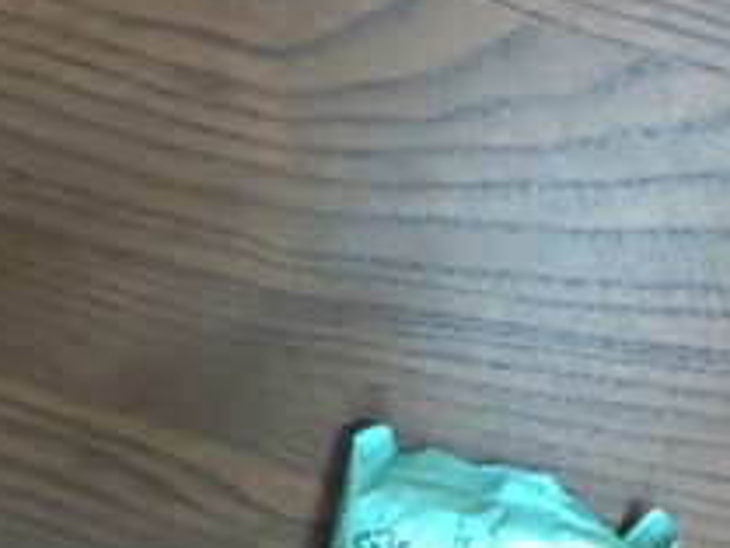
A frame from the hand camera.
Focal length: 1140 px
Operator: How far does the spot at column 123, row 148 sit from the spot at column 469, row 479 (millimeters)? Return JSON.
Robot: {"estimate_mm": 118}
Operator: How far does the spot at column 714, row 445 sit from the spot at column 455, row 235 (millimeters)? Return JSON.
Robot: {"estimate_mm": 81}
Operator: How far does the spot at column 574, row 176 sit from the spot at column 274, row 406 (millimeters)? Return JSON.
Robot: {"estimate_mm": 93}
